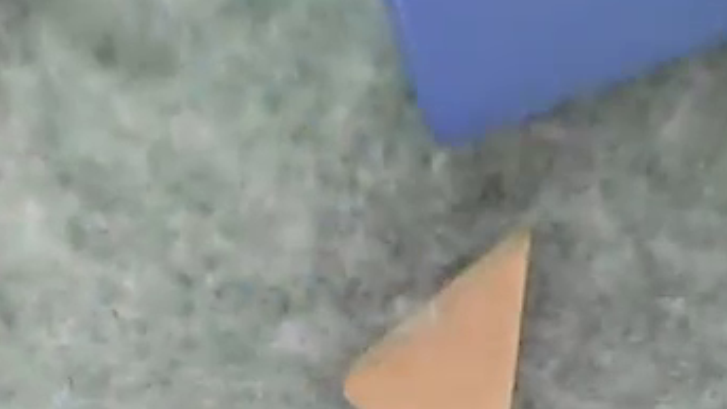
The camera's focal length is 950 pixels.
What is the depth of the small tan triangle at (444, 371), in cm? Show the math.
Real span ≈ 2.4 cm
Opposite edges: (357, 362), (515, 380)
Apparent span = √((515 − 357)² + (380 − 362)²) = 159 px
Distance = focal length × real span ÷ apparent span = 950 × 2.4 ÷ 159 = 14.3 cm
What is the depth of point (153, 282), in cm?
14.2
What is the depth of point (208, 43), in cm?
12.7
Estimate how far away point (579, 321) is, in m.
0.14
